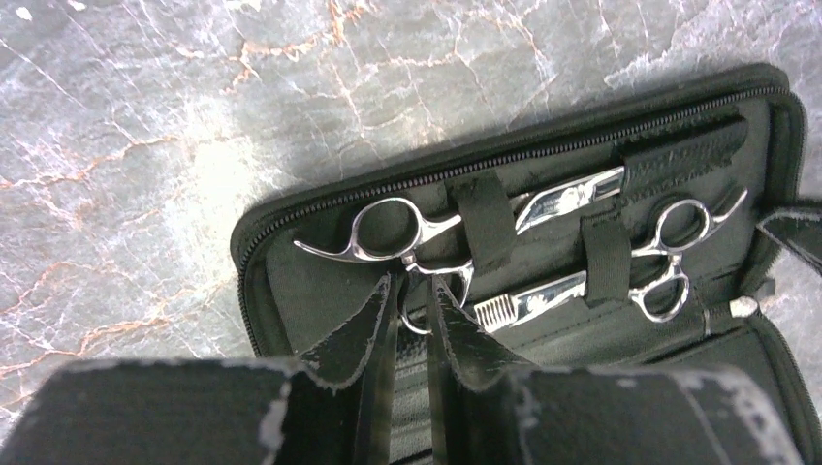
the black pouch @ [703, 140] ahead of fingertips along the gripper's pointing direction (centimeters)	4.7
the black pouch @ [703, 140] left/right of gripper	right
